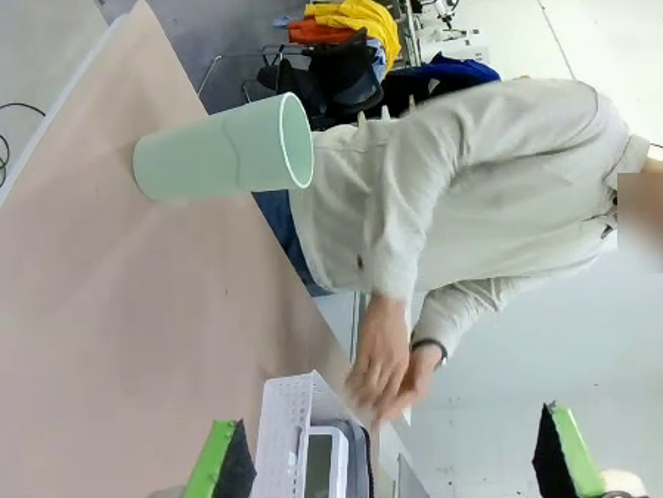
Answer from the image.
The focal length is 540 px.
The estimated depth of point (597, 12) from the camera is 173.0 inches.
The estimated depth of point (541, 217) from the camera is 34.5 inches.
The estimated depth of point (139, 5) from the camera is 19.9 inches.
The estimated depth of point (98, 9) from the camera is 61.4 inches.
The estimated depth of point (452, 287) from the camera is 39.5 inches.
